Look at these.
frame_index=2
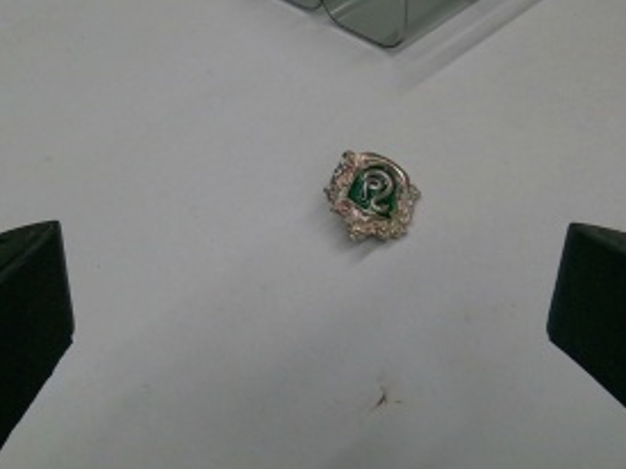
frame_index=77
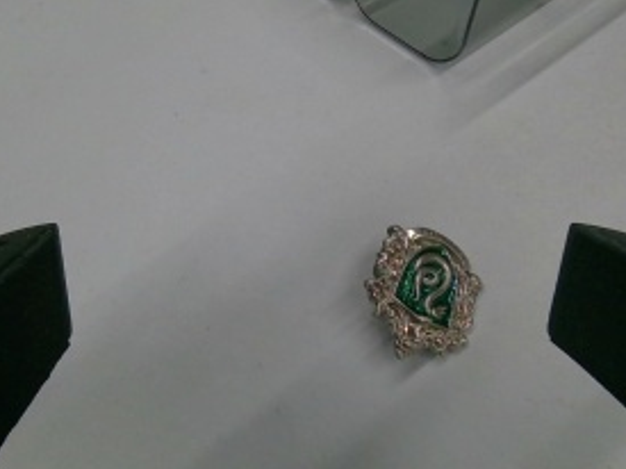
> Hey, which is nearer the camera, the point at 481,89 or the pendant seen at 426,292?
pendant seen at 426,292
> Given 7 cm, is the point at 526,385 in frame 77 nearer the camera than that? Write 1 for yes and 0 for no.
0
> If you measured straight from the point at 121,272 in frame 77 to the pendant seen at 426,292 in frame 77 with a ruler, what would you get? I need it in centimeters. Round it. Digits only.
10
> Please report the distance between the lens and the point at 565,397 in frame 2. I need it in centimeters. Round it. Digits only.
15
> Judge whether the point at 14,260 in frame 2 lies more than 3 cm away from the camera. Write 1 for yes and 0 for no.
1
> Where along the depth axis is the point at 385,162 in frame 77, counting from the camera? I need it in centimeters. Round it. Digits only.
18
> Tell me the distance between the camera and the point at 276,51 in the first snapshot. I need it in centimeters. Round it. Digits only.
27
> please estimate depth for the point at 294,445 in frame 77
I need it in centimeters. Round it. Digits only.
13
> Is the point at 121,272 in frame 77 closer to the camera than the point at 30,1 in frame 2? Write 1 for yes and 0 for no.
1
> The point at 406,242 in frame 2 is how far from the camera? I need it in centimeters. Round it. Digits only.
19
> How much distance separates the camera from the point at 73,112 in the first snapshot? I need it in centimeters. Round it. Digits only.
25
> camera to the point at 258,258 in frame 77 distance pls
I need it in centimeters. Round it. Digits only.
16
